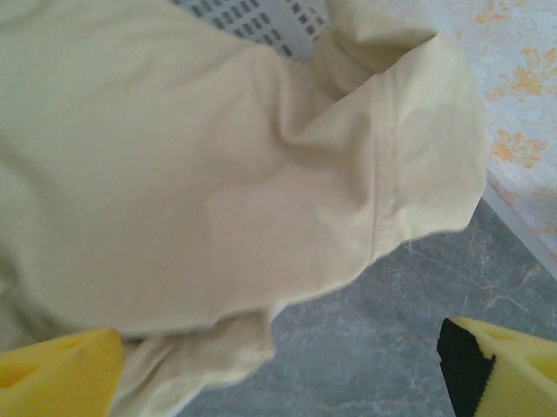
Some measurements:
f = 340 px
Move the jaws to point at the cream shorts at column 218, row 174: how far each way in millimeters? Roughly is fine. Answer in JSON. Use signs: + is right and down.
Answer:
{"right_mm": -35, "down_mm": -5}
With depth held fixed, what translation aligns the gripper with the basket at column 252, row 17 in millimeters? Roughly is fine. Answer in JSON. Count right and down as positive.
Answer:
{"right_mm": -23, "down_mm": -92}
how far till the fingertips are even with the cream shorts
I need it in millimeters. Roughly is fine. Answer in JSON.
Answer:
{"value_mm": 116}
